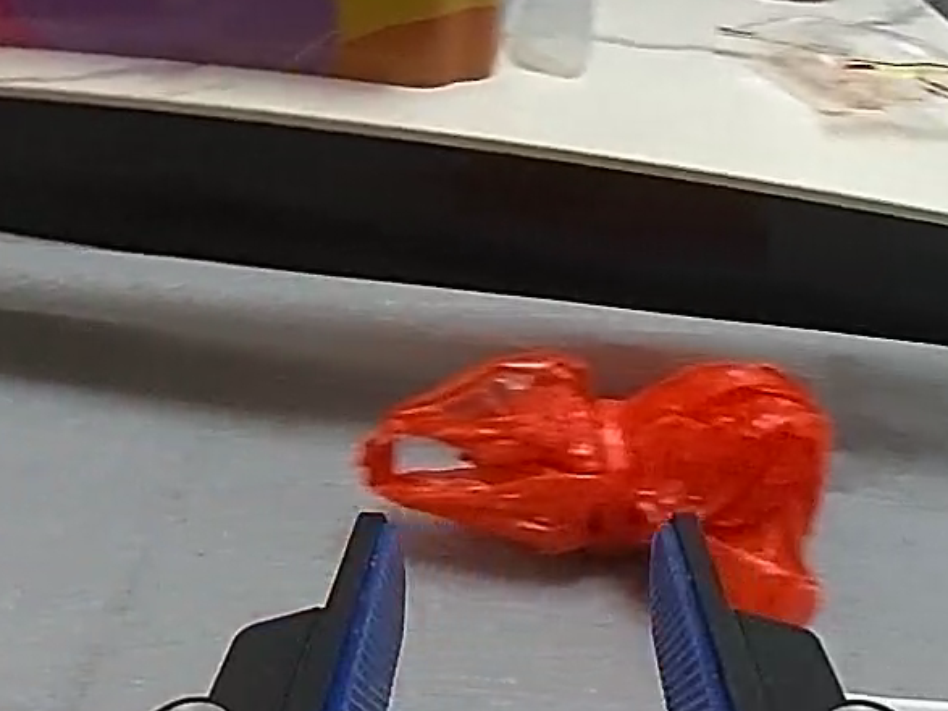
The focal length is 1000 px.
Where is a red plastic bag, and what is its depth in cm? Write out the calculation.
Position in the image: (562, 467)
Edges: (426, 392), (817, 505)
Size in pixels = sqrt((817 - 426)**2 + (505 - 392)**2) = 407 px
Real size ~ 12.0 cm
Depth = focal length * real size / size in pixels = 1000 * 12.0 / 407 = 29.5 cm
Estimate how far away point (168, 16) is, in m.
0.360
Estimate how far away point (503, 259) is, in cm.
36.0
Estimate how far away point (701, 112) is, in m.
0.392
